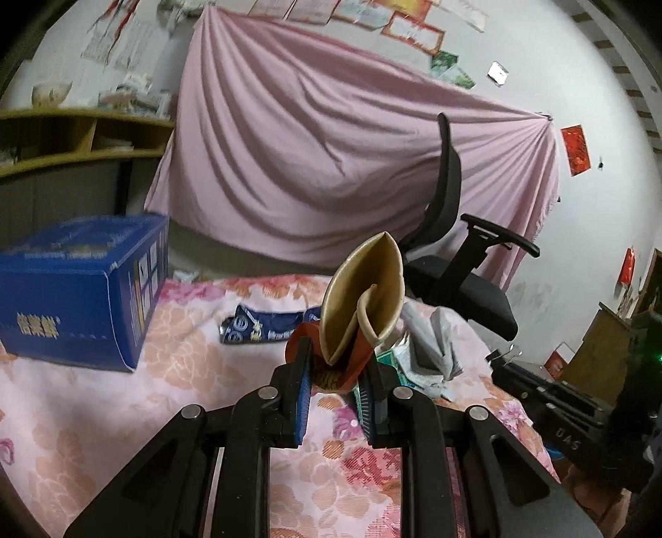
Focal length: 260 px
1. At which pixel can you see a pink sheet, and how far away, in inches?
column 331, row 145, 36.1 in
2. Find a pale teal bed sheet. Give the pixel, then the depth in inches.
This image doesn't seem to have a pale teal bed sheet in it.
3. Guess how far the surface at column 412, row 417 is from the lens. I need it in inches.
Looks like 2.5 in.
